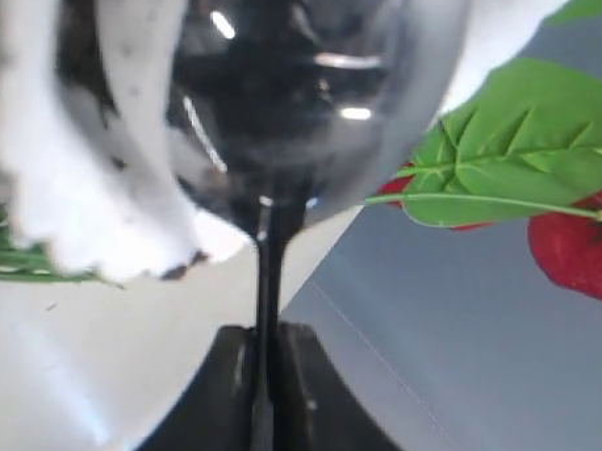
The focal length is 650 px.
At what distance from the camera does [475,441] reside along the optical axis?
3.453 ft

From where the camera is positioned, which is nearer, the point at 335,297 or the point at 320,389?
the point at 320,389

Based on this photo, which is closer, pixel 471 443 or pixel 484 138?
pixel 484 138

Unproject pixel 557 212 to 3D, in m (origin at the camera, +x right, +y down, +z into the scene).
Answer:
(0.107, -0.006, 0.277)

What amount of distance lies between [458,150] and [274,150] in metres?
0.173

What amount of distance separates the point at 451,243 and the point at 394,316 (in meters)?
0.184

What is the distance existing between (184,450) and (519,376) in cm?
93.9

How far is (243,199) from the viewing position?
0.316 ft

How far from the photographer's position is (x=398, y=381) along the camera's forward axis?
1.102m

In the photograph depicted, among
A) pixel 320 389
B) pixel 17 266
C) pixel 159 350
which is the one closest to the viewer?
pixel 320 389

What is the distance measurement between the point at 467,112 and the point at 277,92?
0.570ft

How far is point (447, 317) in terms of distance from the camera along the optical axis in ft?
3.189

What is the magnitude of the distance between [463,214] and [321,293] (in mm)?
872

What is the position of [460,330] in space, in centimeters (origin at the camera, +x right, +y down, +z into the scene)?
(23.1, 15.2, 96.7)

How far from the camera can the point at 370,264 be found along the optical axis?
3.360 ft

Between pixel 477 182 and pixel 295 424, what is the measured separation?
7.59 inches

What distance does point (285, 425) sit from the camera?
89 mm

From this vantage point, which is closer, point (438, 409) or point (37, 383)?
point (37, 383)

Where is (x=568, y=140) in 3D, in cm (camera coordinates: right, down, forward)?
(10.0, -3.2, 24.8)

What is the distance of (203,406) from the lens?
0.284 feet

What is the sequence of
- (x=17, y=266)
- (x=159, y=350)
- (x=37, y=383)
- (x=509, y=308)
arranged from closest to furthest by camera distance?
(x=17, y=266) → (x=37, y=383) → (x=159, y=350) → (x=509, y=308)

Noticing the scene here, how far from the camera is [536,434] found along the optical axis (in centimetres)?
96.9

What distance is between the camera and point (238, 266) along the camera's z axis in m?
0.455
